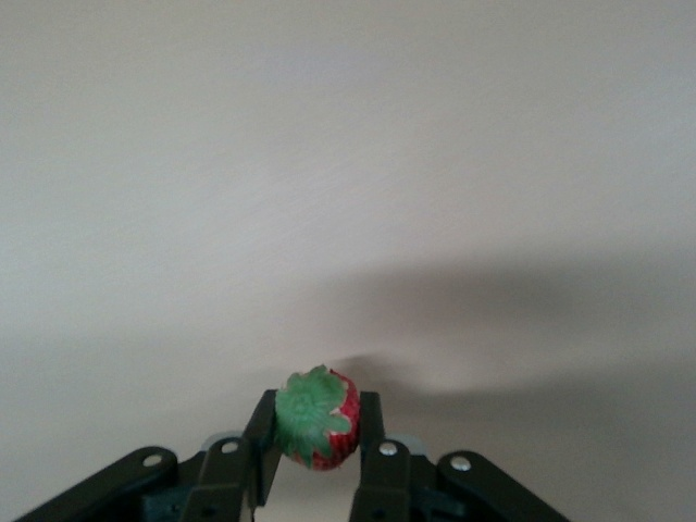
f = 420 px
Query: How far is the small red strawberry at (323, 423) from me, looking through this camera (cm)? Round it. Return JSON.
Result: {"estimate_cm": 14}
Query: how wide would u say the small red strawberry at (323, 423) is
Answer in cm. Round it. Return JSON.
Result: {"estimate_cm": 3}
